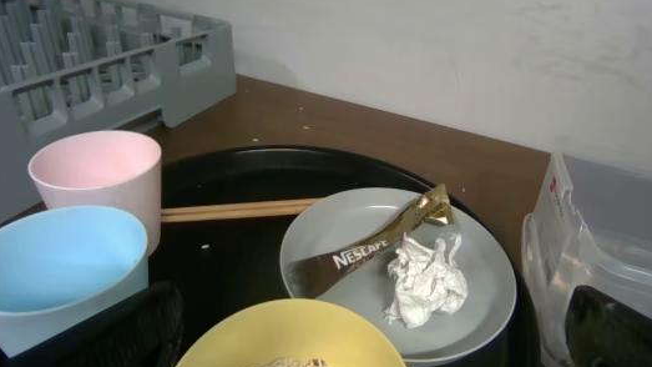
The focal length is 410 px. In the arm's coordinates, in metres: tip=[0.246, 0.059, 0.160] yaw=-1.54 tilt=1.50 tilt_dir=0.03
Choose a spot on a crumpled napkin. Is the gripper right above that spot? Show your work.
Crumpled napkin: at (428, 280)
Where the gripper would land: below the picture
Error right in the picture ≈ 0.060 m
Error up in the picture ≈ 0.153 m
Picture right, in the arm's axes = (cos(yaw), sin(yaw)) = (cos(-1.54), sin(-1.54)) = (0.031, -1.000)
Picture up, in the arm's axes = (-sin(yaw), cos(yaw)) = (1.000, 0.031)
Move = error right * picture right + error up * picture up = 0.060 * (0.031, -1.000) + 0.153 * (1.000, 0.031) = (0.155, -0.055) m
Target = tip + move = (0.246, 0.059) + (0.155, -0.055) = (0.401, 0.004) m
Length of the move = sqrt(0.155^2 + (-0.055)^2) = 0.164 m
Lined up (within 0.02 m)? 0.164 >= 0.02, so no
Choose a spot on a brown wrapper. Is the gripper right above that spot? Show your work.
Brown wrapper: at (369, 252)
Where the gripper would land: below the picture
Error right in the picture ≈ 0.015 m
Error up in the picture ≈ 0.173 m
Picture right, in the arm's axes = (cos(yaw), sin(yaw)) = (cos(-1.54), sin(-1.54)) = (0.031, -1.000)
Picture up, in the arm's axes = (-sin(yaw), cos(yaw)) = (1.000, 0.031)
Move = error right * picture right + error up * picture up = 0.015 * (0.031, -1.000) + 0.173 * (1.000, 0.031) = (0.173, -0.010) m
Target = tip + move = (0.246, 0.059) + (0.173, -0.010) = (0.419, 0.049) m
Length of the move = sqrt(0.173^2 + (-0.010)^2) = 0.173 m
Lined up (within 0.02 m)? 0.173 >= 0.02, so no
